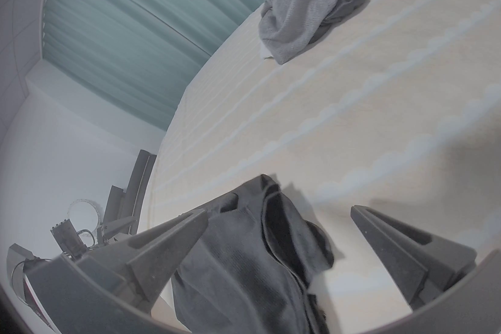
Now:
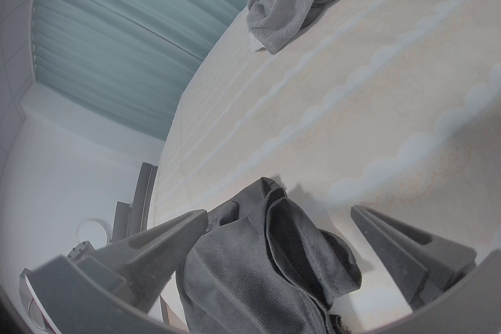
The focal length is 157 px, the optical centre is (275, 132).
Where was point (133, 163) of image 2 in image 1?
[131, 149]
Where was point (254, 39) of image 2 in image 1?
[264, 47]
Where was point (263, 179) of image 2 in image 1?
[262, 176]
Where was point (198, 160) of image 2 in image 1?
[200, 153]
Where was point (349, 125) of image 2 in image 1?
[337, 138]
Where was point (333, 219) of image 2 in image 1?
[316, 213]
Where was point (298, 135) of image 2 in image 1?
[295, 141]
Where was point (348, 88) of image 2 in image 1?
[341, 107]
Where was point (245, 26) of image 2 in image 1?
[256, 30]
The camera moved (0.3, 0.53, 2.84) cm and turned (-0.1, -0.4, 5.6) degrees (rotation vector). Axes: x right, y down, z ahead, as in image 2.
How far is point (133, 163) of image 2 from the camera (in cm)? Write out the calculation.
In image 1: (131, 149)
Lens distortion: too large to triangulate
Depth ≈ 179.3 cm
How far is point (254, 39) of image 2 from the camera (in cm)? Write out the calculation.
In image 1: (264, 47)
Lens distortion: too large to triangulate
Depth ≈ 28.4 cm
